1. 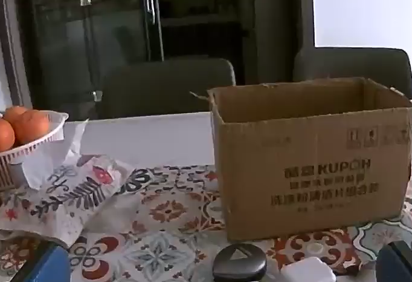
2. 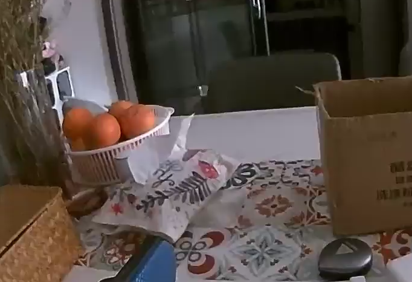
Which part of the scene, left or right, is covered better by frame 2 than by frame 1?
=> Left
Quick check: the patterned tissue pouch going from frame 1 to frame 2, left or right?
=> Right
